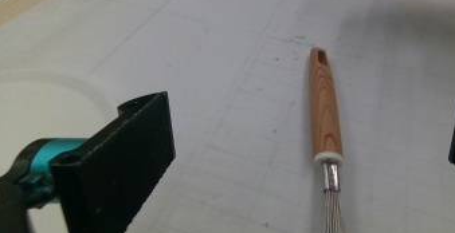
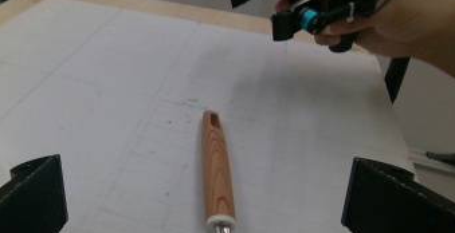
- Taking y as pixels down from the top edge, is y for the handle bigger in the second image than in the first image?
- yes
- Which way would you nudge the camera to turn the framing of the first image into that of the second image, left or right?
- right
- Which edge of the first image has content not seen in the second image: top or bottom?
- bottom
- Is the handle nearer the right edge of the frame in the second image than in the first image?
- no
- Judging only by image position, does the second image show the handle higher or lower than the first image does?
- lower
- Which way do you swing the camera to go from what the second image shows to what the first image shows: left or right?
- left
